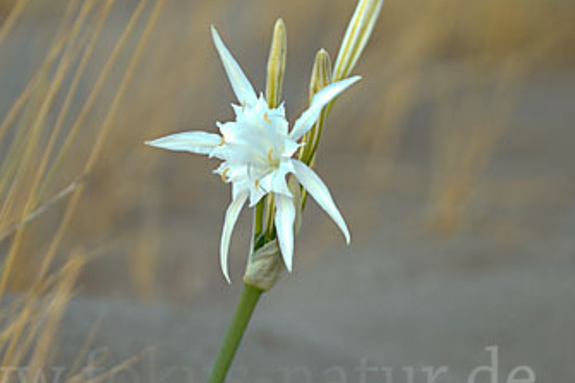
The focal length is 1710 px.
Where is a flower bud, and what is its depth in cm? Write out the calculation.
Location: (277, 64)
Edge pixels: (272, 107), (280, 18)
Size in the image = sqrt((280 - 272)^2 + (107 - 18)^2) = 89 px
Real size ≈ 6.6 cm
Distance from the camera = focal length * real size / size in the image = 1710 * 6.6 / 89 = 126.8 cm
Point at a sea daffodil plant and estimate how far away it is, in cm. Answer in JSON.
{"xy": [268, 189], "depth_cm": 121.0}
